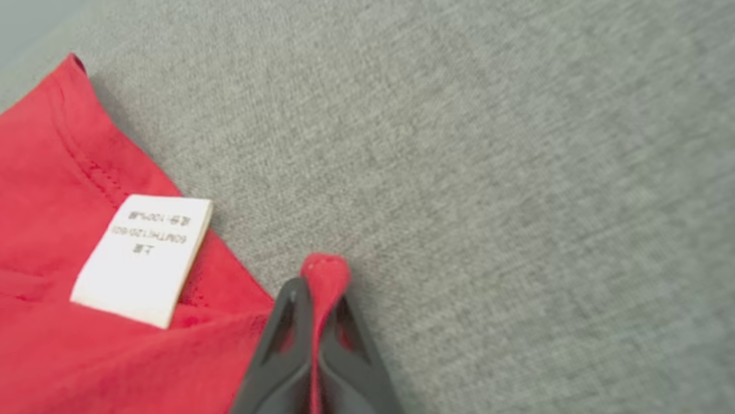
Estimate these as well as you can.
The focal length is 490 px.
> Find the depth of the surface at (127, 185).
132 mm
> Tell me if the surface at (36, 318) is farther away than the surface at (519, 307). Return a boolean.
true
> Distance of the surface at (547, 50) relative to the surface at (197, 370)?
95 mm
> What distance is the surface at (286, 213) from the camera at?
109 mm
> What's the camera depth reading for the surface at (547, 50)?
107 mm
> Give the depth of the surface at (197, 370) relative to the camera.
90 mm
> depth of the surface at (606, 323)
77 mm
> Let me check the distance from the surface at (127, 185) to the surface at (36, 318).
43 mm
